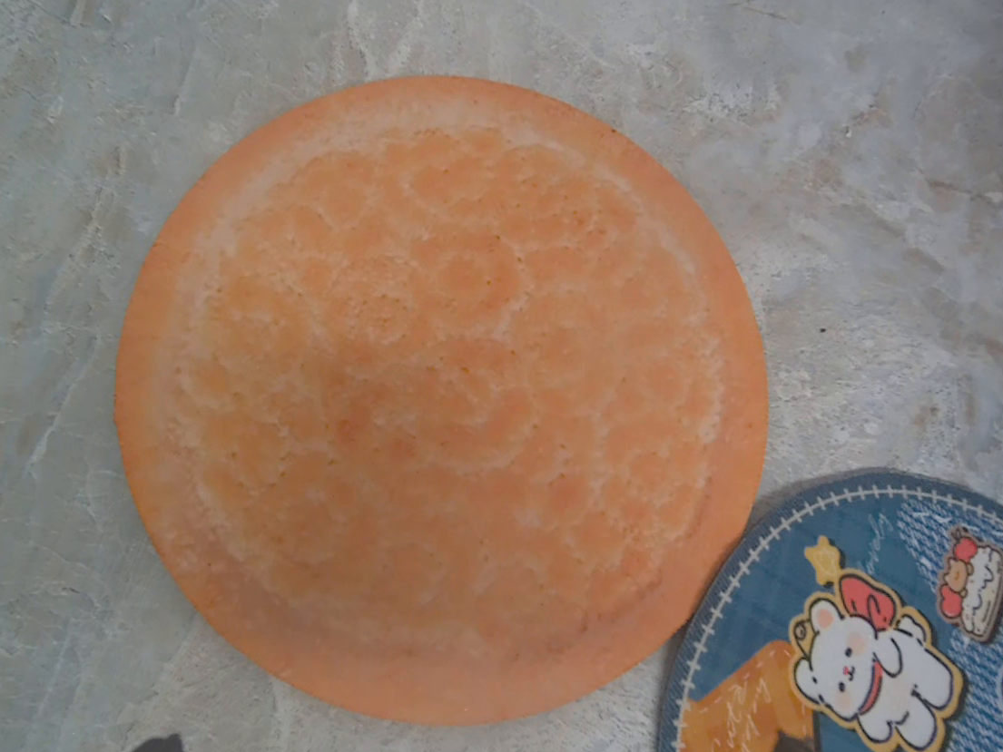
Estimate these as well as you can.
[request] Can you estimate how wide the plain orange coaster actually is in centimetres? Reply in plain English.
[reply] The plain orange coaster measures 20.3 centimeters across.
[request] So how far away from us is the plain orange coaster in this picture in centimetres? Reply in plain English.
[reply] Measured from the camera, the plain orange coaster is 18.9 centimeters away.
